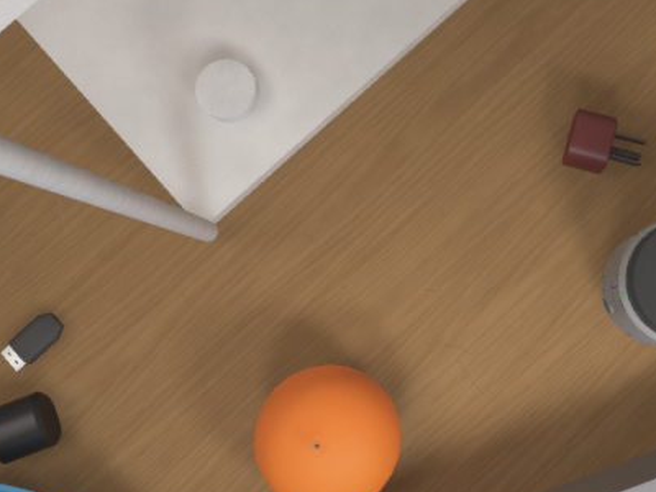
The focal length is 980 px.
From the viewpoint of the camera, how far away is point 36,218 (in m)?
0.60

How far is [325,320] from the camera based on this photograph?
0.57 meters

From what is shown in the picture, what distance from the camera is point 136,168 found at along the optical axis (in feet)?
1.94

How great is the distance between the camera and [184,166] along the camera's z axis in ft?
1.89

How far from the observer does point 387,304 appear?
563 millimetres

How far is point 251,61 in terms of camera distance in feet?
1.89

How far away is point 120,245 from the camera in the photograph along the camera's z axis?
1.935 feet

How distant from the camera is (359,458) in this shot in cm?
49.3
